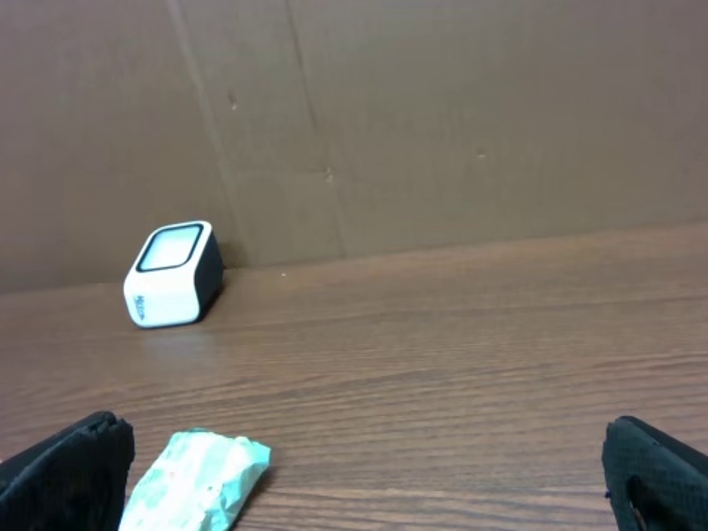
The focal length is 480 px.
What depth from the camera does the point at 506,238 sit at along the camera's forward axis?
0.61m

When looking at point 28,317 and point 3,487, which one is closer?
point 3,487

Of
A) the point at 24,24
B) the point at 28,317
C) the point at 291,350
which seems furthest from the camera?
the point at 28,317

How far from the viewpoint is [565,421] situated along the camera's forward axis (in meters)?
0.33

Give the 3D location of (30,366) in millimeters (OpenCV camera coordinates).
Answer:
(-372, 116, 564)

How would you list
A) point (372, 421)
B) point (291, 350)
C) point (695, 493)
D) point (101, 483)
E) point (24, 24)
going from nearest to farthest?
point (695, 493) → point (101, 483) → point (372, 421) → point (291, 350) → point (24, 24)

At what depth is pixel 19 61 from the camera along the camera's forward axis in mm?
650

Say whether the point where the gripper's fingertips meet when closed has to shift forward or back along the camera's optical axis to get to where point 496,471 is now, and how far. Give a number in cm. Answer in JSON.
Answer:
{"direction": "forward", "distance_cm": 20.7}

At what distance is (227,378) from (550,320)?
307 millimetres

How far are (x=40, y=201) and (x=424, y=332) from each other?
638mm

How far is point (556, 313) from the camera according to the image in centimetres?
44.2

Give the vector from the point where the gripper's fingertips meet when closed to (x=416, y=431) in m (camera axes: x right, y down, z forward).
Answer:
(0.042, 0.086, 0.252)

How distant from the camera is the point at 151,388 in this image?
1.542 feet

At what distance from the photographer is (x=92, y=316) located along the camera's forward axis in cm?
65.7

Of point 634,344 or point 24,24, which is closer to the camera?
point 634,344

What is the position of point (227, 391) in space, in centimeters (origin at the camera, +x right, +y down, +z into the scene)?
(-11.3, 11.4, 43.8)

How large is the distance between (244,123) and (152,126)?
0.432ft

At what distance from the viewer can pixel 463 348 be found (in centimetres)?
42.4

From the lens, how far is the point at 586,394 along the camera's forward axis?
34.3 centimetres

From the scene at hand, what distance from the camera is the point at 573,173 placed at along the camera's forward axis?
0.56 metres

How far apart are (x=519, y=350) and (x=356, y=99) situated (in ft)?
1.15

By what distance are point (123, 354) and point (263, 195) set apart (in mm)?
262

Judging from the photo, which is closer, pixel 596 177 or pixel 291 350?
pixel 291 350

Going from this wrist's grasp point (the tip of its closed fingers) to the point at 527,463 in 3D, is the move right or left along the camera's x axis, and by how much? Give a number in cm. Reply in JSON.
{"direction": "right", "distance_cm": 10.7}

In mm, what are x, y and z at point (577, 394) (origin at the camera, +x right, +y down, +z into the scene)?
(165, 95, 345)

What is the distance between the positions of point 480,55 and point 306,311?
348mm

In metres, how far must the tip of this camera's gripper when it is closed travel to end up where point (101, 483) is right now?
0.05
